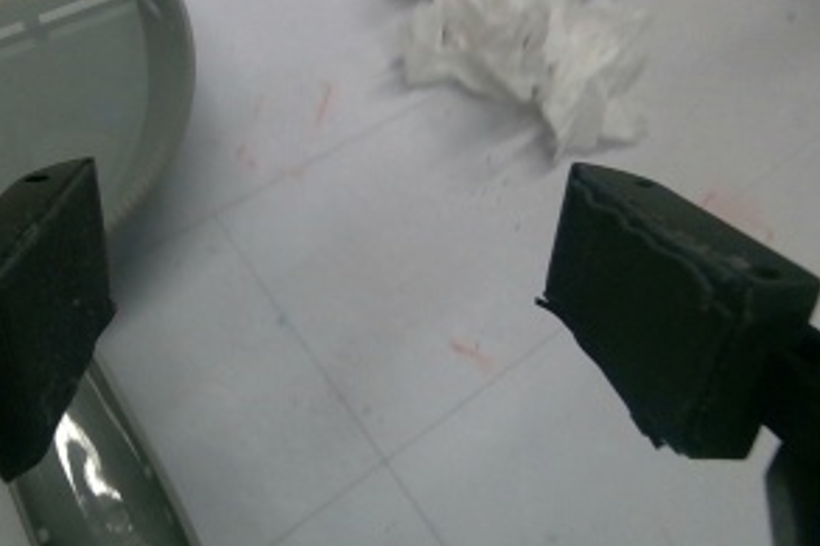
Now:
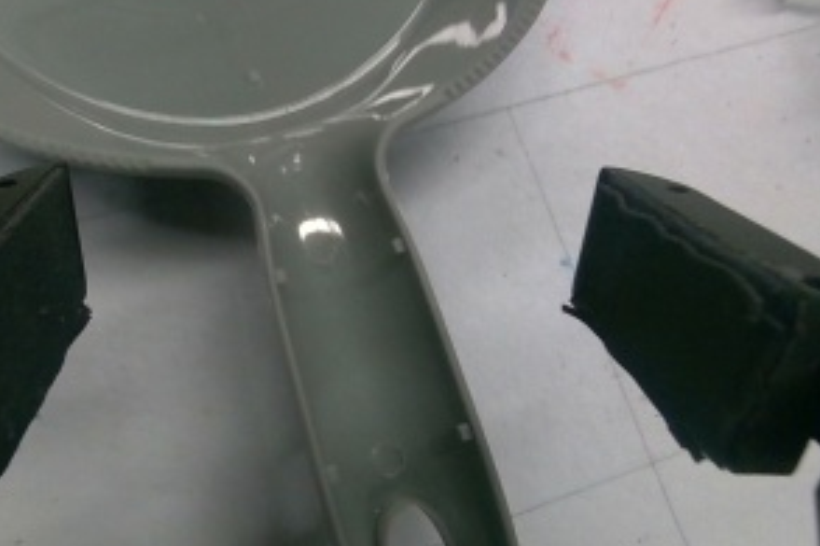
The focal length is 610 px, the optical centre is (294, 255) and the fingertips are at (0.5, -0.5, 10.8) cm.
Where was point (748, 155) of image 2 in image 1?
[410, 198]
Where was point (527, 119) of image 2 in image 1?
[231, 218]
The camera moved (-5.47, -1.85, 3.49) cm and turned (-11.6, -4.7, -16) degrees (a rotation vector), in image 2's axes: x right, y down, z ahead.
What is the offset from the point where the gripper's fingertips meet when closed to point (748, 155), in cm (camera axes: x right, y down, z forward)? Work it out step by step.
In image 1: (410, 198)
Lens distortion: small
Corrected for the turn = (410, 198) rotated by (11.6, 4.7, 16) degrees = (497, 112)
Parallax in x = 497 - 748 = -251 px
Pixels from centre = 497 - 294 = 203 px
Depth = (focal length × move right - pixels from centre × move ahead) / parallax = (610 × (-5.47) - 203 × 3.49) / (-251) = (-3336.7 - 708.47) / (-251) = -4045.17 / (-251) = 16.1 cm
Right of the camera = (x - centre x) × depth / focal length = (748 - 294) × 16.1 / 610 = 12.0 cm
Down from the camera = (y - centre y) × depth / focal length = (155 - 255) × 16.1 / 610 = -2.6 cm
Offset = (right, down, depth) - fingertips = (12.0, -2.6, 16.1) - (0.5, -0.5, 10.8) = (11.5, -2.1, 5.3) cm
Between the fingers? no
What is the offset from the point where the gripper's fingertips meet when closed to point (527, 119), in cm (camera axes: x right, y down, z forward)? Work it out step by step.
In image 1: (231, 218)
Lens distortion: small
Corrected for the turn = (231, 218) rotated by (11.6, 4.7, 16) degrees = (310, 83)
Parallax in x = 310 - 527 = -217 px
Pixels from centre = 310 - 294 = 16 px
Depth = (focal length × move right - pixels from centre × move ahead) / parallax = (610 × (-5.47) - 16 × 3.49) / (-217) = (-3336.7 - 55.84) / (-217) = -3392.54 / (-217) = 15.6 cm
Right of the camera = (x - centre x) × depth / focal length = (527 - 294) × 15.6 / 610 = 6.0 cm
Down from the camera = (y - centre y) × depth / focal length = (119 - 255) × 15.6 / 610 = -3.5 cm
Offset = (right, down, depth) - fingertips = (6.0, -3.5, 15.6) - (0.5, -0.5, 10.8) = (5.5, -3.0, 4.8) cm
Between the fingers? no
